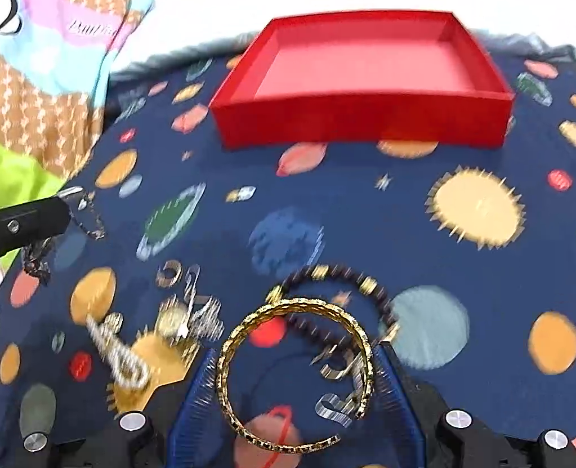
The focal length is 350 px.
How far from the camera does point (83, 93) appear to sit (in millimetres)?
441

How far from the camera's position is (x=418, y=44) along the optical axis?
0.382 meters

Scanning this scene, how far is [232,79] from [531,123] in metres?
0.286

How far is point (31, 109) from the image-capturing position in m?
0.407

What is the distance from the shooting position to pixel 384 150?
0.261 meters

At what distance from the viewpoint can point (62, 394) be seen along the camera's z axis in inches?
7.40

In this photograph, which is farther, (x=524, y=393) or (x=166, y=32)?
(x=166, y=32)

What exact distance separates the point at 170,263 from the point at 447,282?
0.184m

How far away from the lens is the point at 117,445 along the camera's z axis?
2.41 inches

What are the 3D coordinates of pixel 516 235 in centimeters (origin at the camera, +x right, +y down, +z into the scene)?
(14.8, -0.3, 19.3)

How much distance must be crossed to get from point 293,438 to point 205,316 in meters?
0.091

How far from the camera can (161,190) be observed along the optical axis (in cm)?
29.3

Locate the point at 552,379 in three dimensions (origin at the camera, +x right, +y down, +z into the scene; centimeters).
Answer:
(14.2, 7.4, 13.5)

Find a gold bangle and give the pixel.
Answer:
(294,379)

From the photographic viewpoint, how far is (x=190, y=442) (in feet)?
0.252

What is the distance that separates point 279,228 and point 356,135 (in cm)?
10.0

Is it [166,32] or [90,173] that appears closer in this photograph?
[90,173]

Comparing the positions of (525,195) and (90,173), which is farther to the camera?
(90,173)
